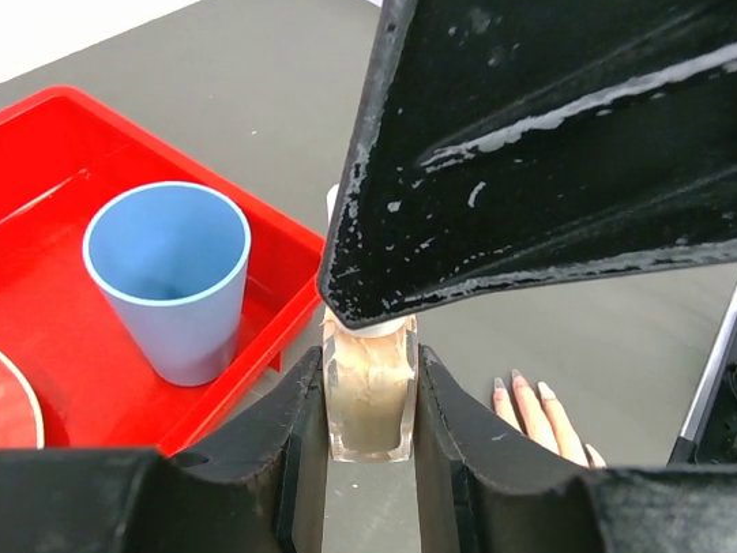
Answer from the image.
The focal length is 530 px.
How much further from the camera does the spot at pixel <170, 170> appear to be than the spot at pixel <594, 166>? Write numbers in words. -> three hundred thirty-seven millimetres
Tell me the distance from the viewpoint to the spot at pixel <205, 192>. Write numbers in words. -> three hundred seventeen millimetres
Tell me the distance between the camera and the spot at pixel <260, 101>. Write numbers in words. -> five hundred eighty-six millimetres
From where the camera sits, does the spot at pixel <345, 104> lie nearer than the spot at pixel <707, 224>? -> no
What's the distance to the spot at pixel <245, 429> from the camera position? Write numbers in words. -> eighty-eight millimetres
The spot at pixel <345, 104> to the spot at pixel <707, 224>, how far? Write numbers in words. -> five hundred seventy-five millimetres
